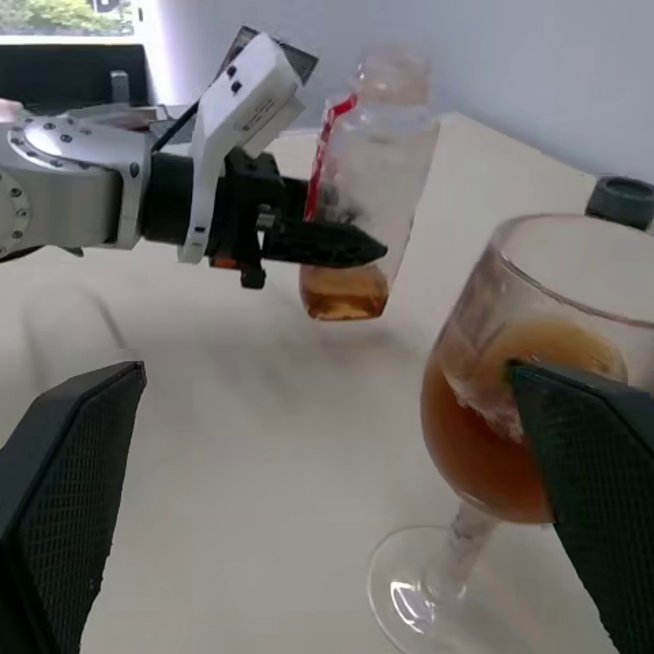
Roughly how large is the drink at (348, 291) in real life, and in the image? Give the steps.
Real size ≈ 5.9 cm
Edges: (301, 293), (387, 291)
Apparent size = sqrt((387 - 301)^2 + (293 - 291)^2) = 86 px
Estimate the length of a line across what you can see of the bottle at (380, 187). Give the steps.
Real size ≈ 6.6 cm
Edges: (313, 172), (420, 197)
Apparent size = sqrt((420 - 313)^2 + (197 - 172)^2) = 110 px
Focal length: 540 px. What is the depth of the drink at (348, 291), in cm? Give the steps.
Depth = focal length * real size / apparent size = 540 * 5.9 / 86 = 37.0 cm
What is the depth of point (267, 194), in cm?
29.7
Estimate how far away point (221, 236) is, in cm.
30.6
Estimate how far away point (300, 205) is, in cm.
32.1
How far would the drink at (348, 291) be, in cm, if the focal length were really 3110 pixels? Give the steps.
Depth = focal length * real size / apparent size = 3110 * 5.9 / 86 = 213.4 cm
